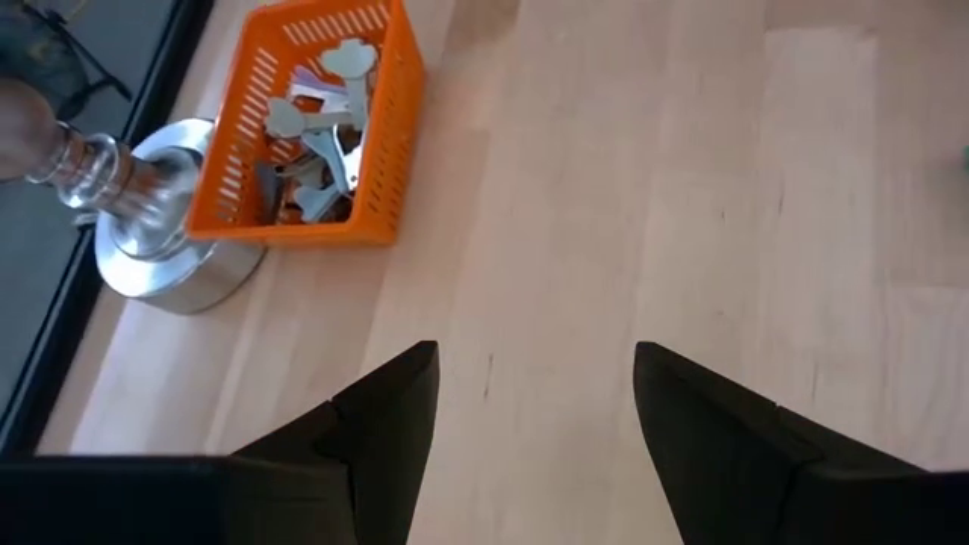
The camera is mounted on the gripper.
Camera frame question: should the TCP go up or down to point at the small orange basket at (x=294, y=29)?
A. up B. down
A
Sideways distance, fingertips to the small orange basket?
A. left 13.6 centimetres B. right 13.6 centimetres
A
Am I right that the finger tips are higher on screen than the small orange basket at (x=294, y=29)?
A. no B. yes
A
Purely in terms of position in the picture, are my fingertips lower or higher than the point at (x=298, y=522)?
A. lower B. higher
B
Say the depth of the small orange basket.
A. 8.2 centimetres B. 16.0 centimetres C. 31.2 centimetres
C
